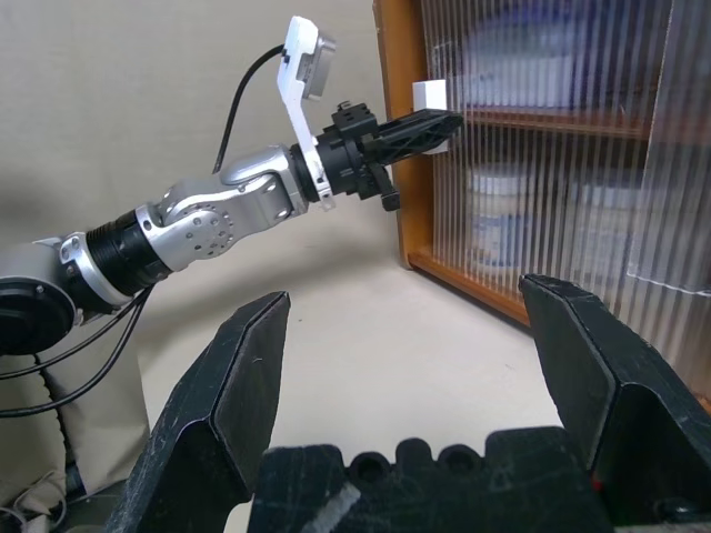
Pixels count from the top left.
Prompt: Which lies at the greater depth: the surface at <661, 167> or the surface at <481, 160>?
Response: the surface at <481, 160>

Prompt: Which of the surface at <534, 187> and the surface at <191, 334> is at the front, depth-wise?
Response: the surface at <534, 187>

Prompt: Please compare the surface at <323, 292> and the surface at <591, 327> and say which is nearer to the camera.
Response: the surface at <591, 327>

